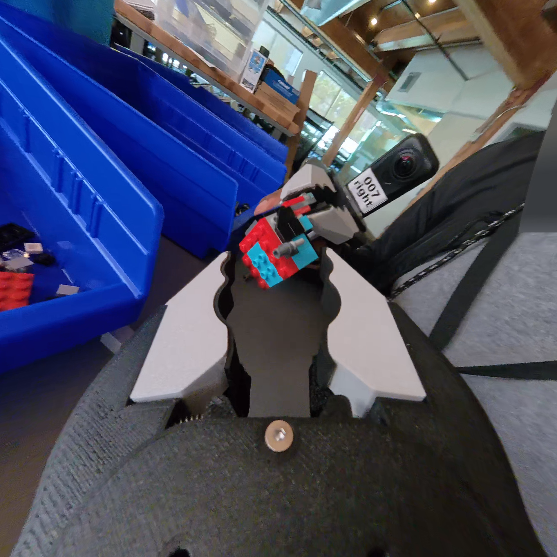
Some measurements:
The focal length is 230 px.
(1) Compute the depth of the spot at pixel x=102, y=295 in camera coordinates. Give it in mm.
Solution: ~124mm
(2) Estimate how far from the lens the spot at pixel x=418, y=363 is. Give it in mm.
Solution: ~70mm
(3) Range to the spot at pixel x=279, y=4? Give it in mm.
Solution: ~4962mm
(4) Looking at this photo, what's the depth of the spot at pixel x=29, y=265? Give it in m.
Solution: ~0.158m
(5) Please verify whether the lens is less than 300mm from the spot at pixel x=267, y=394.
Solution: Yes
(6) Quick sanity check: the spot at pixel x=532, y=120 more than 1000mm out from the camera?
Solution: Yes
